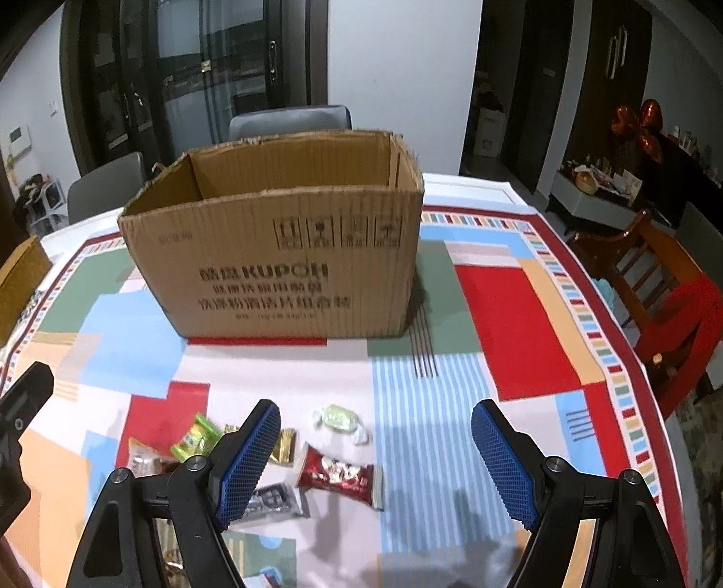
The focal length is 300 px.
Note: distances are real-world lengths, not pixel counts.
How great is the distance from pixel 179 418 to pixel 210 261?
0.141 m

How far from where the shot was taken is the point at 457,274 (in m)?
0.345

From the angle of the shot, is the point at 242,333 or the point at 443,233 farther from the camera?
the point at 443,233

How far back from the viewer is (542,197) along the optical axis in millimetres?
2163

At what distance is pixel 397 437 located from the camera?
0.682 ft

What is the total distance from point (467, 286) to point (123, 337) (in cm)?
41.9

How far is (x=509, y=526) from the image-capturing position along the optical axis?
0.147 meters

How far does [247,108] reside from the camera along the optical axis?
114.2 centimetres

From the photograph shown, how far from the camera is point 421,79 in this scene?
38.03 inches

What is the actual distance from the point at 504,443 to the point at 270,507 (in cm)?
16.1

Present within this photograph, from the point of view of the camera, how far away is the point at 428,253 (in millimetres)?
373

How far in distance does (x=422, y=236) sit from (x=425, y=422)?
0.862 feet

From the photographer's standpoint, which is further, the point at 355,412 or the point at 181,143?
the point at 181,143

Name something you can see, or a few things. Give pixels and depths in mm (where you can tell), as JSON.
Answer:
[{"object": "pale green sweet", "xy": [340, 418], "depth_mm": 209}, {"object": "red cushion", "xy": [671, 306]}, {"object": "green candy", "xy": [196, 438], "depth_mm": 189}, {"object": "open cardboard box", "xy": [285, 258], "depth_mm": 201}, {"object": "red packet", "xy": [340, 476], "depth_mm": 170}]

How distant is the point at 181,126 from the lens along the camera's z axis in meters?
1.154

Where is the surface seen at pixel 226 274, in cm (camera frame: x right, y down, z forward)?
(-10.3, -1.6, 21.0)

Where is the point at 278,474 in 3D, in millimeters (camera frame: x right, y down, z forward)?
(-63, 131, 185)

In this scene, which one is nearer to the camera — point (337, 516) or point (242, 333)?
point (337, 516)
